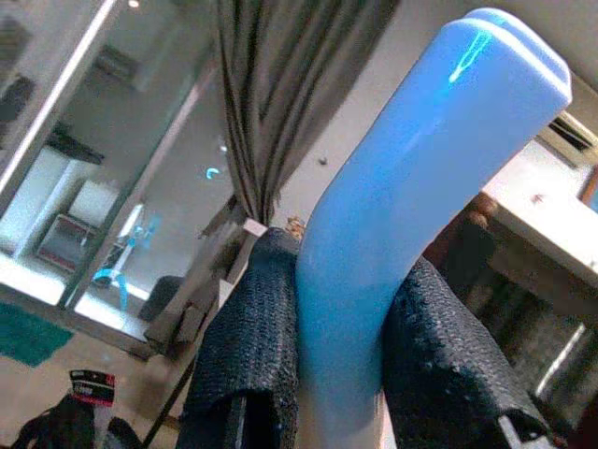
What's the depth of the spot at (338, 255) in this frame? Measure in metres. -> That's 0.068 m.
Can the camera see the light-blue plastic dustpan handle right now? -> yes
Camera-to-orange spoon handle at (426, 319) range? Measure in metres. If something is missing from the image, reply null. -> null
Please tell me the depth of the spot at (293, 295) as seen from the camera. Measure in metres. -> 0.069 m or so.
